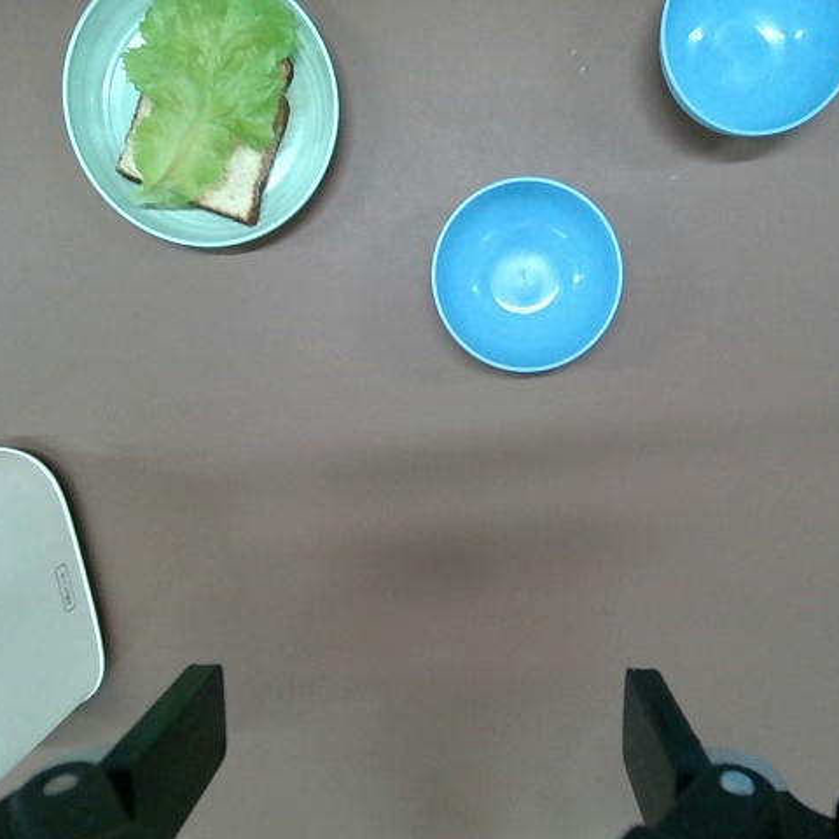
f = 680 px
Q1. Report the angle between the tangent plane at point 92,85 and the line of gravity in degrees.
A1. 66

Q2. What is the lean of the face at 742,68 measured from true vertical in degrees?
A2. 86

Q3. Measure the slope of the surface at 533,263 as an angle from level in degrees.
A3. 8

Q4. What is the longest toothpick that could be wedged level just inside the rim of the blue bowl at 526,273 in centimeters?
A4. 12

